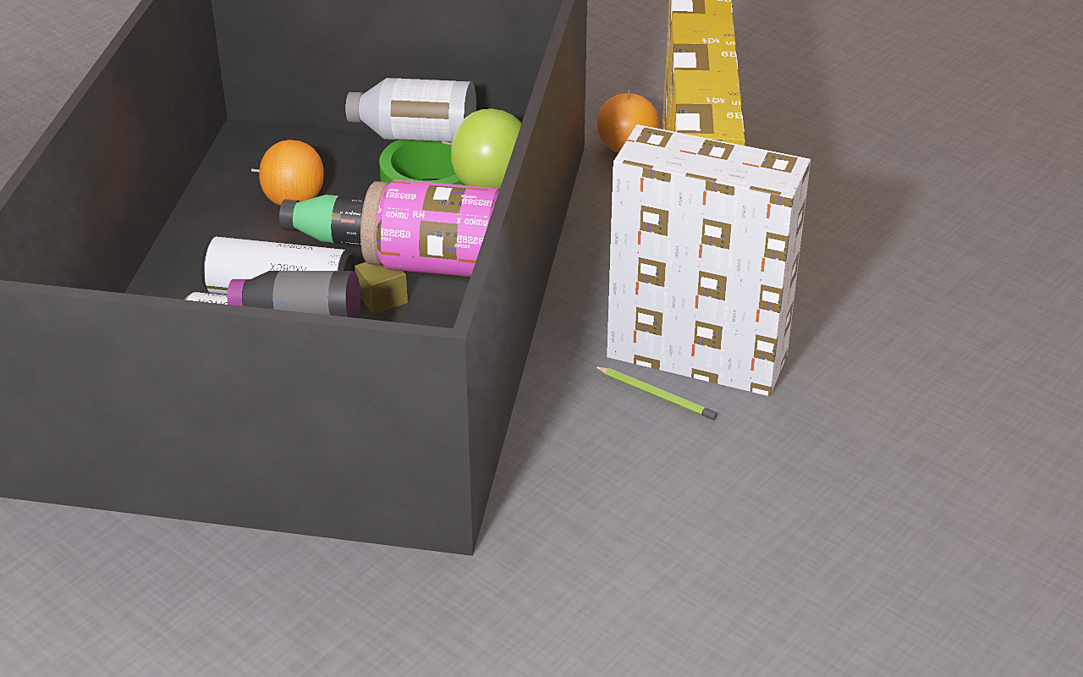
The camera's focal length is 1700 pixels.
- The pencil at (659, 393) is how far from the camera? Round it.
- 148 cm
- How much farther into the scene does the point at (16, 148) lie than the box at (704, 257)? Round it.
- 37 cm
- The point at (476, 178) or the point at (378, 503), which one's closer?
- the point at (378, 503)
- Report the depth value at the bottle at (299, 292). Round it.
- 141 cm
